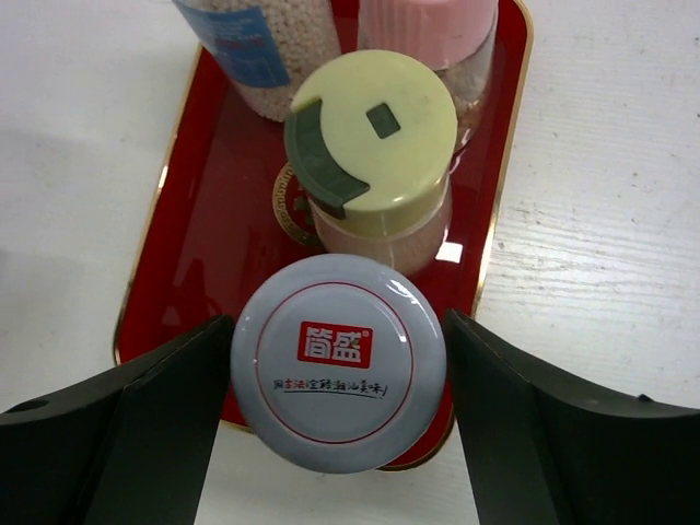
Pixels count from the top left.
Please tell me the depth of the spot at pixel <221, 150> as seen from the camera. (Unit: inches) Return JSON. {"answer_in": 9.3}
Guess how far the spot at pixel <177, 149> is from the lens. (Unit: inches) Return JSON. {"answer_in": 8.8}
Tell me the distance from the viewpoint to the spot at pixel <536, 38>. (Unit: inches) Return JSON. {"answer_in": 8.9}
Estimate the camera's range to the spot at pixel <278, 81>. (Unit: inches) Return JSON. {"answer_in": 7.5}
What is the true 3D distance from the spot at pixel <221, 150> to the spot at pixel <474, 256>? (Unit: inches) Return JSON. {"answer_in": 5.7}
